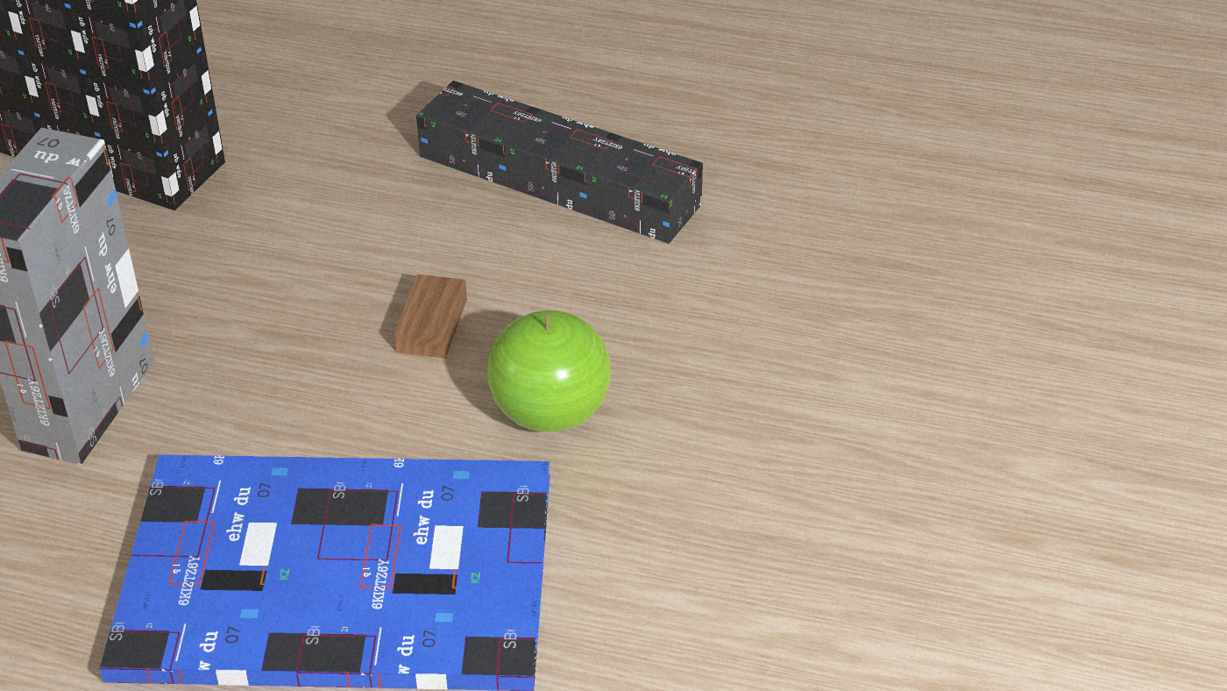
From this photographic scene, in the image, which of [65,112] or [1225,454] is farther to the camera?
[65,112]

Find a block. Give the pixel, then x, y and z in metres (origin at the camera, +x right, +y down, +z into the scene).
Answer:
[430,316], at (-0.114, -0.018, 1.222)

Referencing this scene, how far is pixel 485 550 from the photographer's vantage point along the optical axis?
1.087 metres

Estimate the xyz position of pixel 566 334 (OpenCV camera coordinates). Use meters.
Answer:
(-0.027, -0.006, 1.136)

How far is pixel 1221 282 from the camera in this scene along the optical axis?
4.152 ft

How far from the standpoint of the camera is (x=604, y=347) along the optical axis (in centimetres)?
115.2

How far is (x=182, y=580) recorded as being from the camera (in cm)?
107.3

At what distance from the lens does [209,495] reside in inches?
44.07

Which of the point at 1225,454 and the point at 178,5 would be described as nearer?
the point at 1225,454

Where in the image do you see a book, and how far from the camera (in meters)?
(335, 574), 1.075 meters

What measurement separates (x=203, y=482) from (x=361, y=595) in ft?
0.427

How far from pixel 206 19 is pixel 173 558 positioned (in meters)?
0.557

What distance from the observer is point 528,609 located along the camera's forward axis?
3.464 feet

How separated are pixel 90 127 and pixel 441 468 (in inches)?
14.81

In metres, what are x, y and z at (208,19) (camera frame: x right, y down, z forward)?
(-0.310, -0.249, 1.498)

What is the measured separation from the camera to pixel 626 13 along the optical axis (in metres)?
1.500

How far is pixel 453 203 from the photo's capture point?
1.331 metres

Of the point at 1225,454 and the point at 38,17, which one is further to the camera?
the point at 38,17

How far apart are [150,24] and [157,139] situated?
0.277 ft
